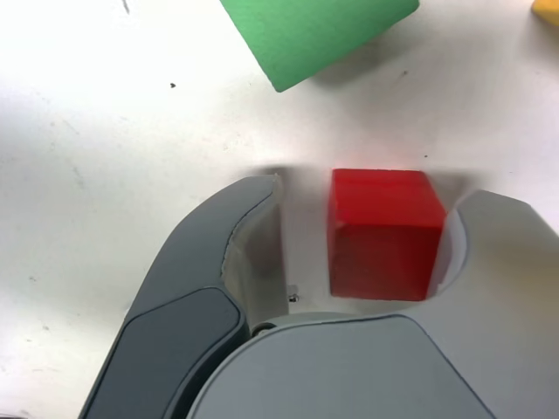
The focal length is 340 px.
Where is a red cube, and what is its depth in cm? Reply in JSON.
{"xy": [387, 214], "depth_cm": 11.4}
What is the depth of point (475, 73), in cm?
12.2
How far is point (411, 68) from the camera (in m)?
0.123
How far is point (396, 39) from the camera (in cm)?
11.8
